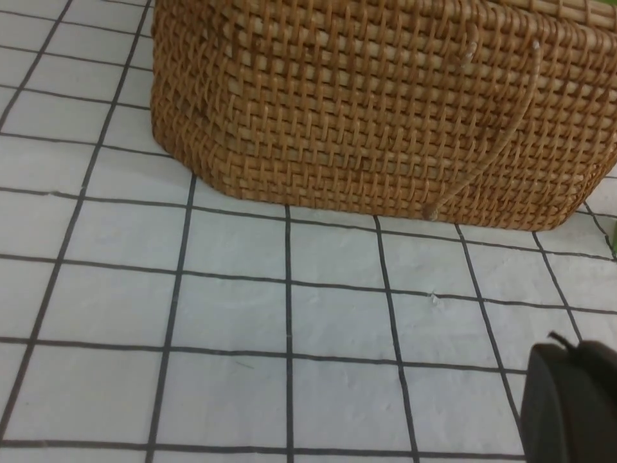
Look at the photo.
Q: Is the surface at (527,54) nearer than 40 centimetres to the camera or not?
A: Yes
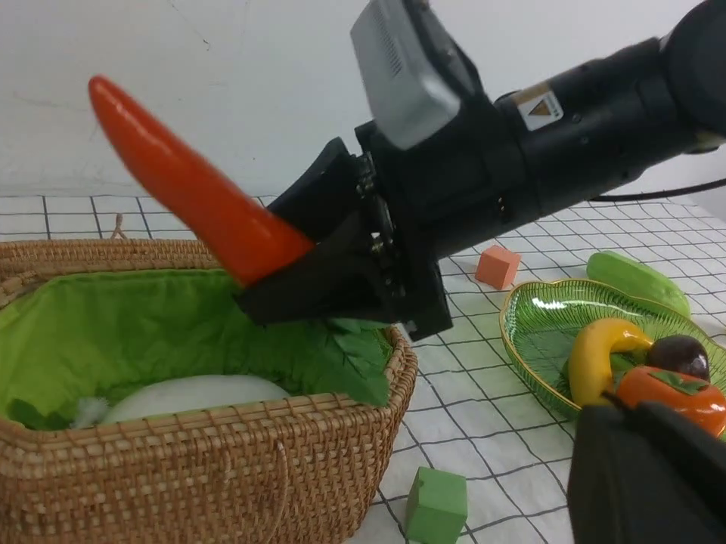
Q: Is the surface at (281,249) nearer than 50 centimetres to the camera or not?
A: Yes
